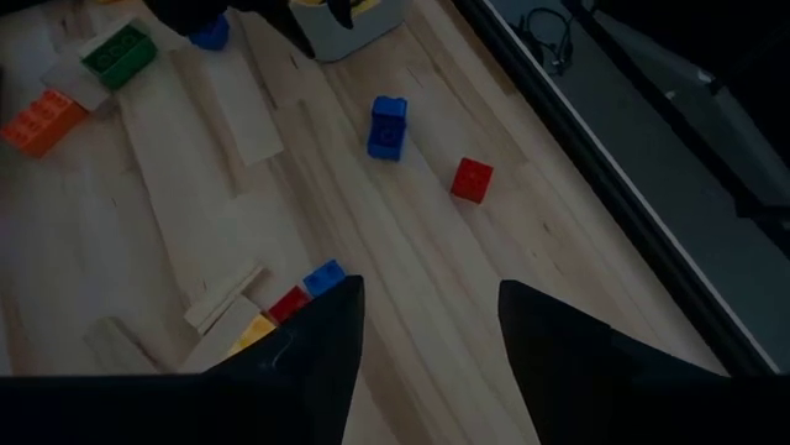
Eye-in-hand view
Grasp planning: width of the small blue block located at 388,125 (cm)? Roughly is fine. -> 3 cm.
Estimate the real-world distance between the orange brick located at 53,115 and the red block located at 473,174. Report lengths in cm. Roughly is fine. -> 41 cm.
How much distance separates the camera from the red block located at 473,174 (cm)? Roughly is fine. -> 37 cm.
Tell me the distance from the camera to the orange brick. Report lengths in cm. Roughly is fine. -> 39 cm.
How long is the small blue block located at 388,125 from one end to the other (cm)? Roughly is fine. -> 6 cm.
Before I do anything, I need to know how wide the red block located at 473,174 is. Report lengths in cm. Roughly is fine. -> 3 cm.
